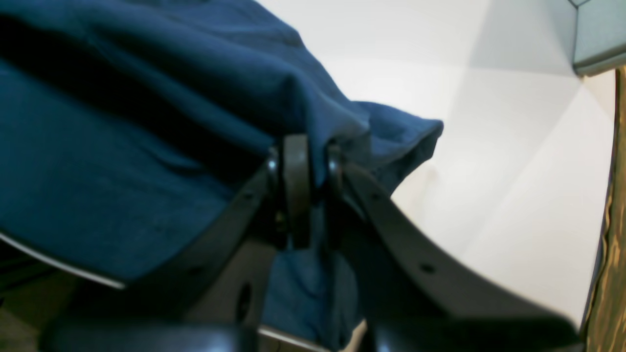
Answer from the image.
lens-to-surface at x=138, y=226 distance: 15.4 cm
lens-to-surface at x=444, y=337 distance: 3.8 cm
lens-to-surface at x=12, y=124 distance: 14.1 cm
